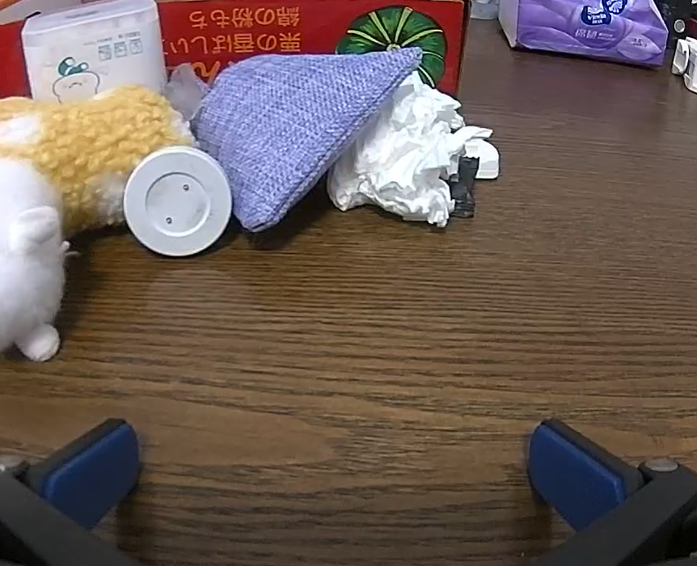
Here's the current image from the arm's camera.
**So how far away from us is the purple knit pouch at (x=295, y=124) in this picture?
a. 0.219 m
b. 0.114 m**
a. 0.219 m

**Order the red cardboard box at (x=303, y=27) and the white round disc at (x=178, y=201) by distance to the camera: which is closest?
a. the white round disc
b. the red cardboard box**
a. the white round disc

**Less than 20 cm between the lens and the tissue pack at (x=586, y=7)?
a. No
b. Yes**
a. No

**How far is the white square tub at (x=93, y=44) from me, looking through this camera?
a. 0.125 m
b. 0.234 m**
b. 0.234 m

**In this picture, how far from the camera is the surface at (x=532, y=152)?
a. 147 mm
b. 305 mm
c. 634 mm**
b. 305 mm

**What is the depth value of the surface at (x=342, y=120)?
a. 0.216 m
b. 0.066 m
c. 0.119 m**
a. 0.216 m

